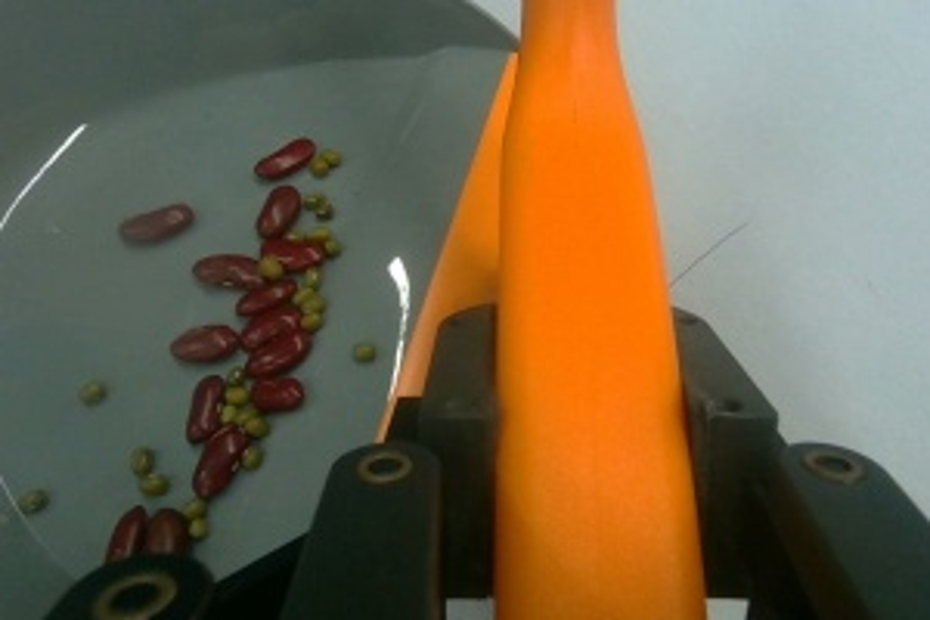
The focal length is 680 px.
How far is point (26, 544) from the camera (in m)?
0.139
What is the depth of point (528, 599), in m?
0.072
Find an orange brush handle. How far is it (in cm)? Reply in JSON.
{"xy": [596, 540], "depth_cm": 7.3}
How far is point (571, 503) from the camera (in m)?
0.075
